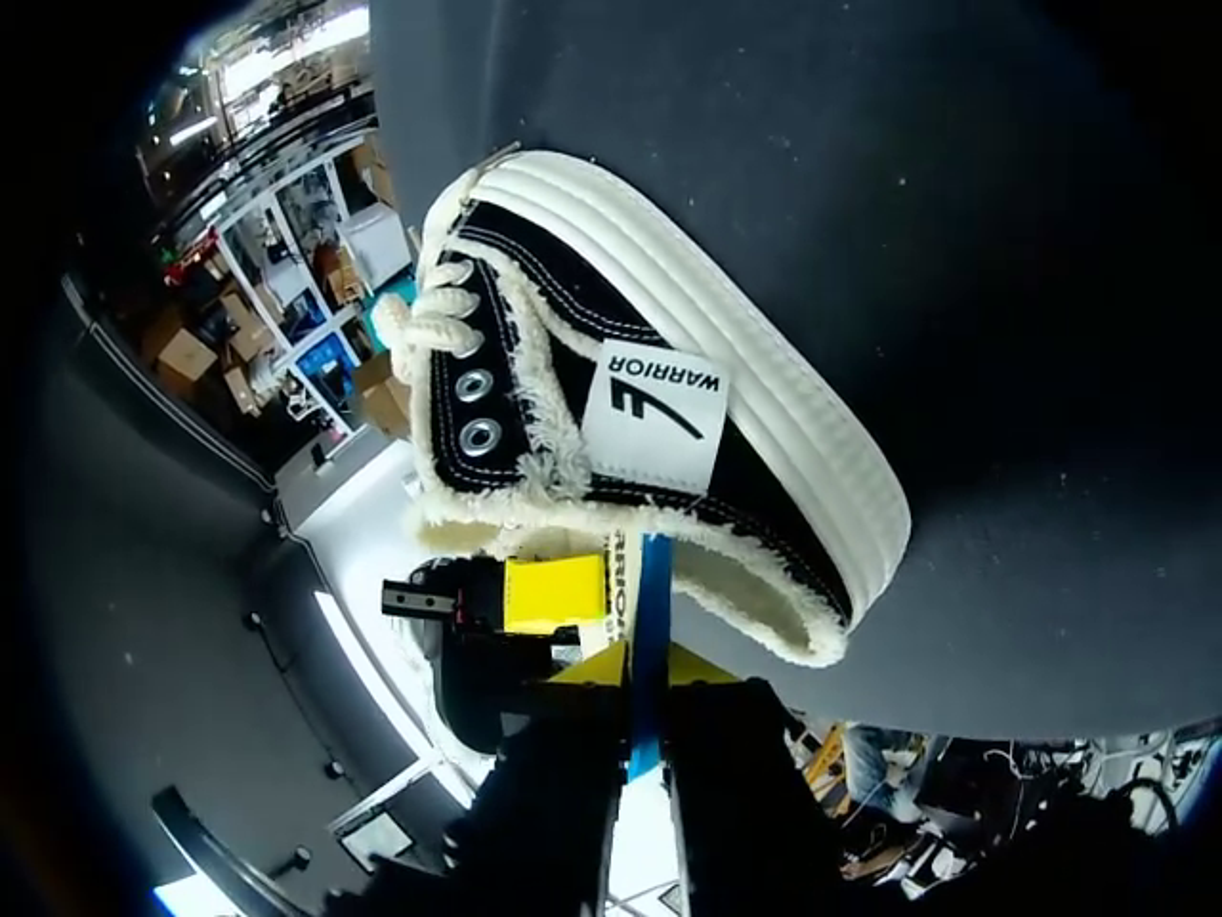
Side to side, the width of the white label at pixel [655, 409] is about 3.2 centimetres.
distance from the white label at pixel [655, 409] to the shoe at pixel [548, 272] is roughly 5.9 centimetres
